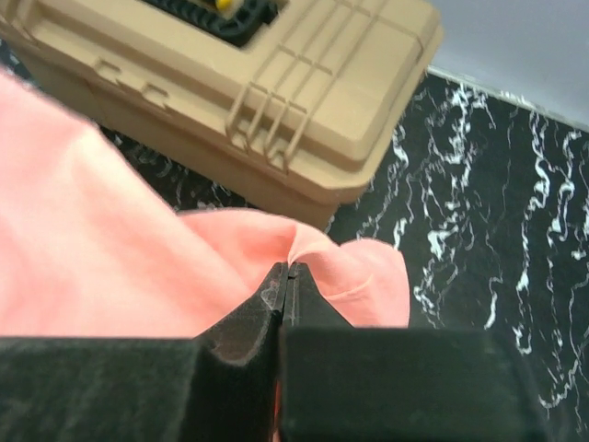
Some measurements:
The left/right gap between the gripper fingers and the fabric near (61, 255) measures 5.2 in left.
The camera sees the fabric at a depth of 8.9 in.
